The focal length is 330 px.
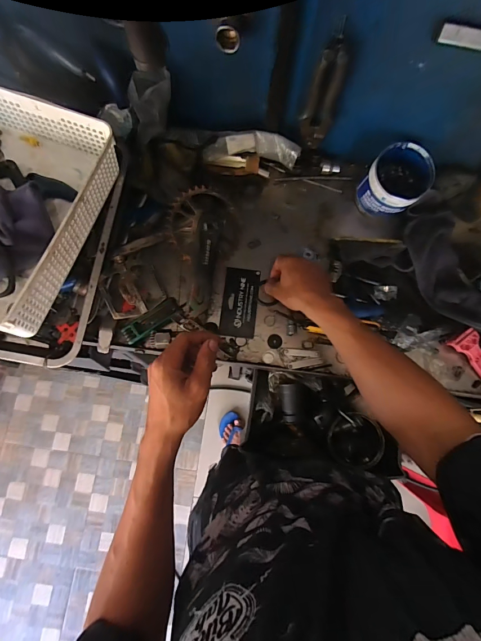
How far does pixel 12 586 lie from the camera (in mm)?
1204

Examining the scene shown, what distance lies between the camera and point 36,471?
128.3cm

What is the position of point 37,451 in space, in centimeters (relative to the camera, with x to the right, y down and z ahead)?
(-80.7, 52.1, 130.4)

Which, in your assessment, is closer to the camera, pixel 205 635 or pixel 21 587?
pixel 205 635

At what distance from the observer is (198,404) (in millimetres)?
376

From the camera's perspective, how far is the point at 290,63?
1.572ft

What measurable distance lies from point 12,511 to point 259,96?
1.59 metres

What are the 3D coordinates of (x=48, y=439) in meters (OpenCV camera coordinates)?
(-0.772, 0.477, 1.319)

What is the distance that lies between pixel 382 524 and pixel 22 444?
1466 mm

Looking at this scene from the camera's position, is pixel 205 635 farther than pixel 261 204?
No

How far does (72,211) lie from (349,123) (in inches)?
19.57

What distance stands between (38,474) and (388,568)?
57.11 inches

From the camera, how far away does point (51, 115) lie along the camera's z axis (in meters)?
0.48

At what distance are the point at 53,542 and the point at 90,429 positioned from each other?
0.42 metres

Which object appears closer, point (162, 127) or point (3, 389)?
point (162, 127)

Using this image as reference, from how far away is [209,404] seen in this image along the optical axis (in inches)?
53.04

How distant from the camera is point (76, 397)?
1.36 m

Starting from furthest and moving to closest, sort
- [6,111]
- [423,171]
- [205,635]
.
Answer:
[423,171], [6,111], [205,635]

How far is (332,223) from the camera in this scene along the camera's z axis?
64.3 centimetres

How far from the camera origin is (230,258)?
24.16 inches

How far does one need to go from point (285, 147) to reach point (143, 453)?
53.5cm

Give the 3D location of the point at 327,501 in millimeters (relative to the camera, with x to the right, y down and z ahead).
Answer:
(99, 206, 372)

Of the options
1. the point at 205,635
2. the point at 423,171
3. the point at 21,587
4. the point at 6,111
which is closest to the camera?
the point at 205,635
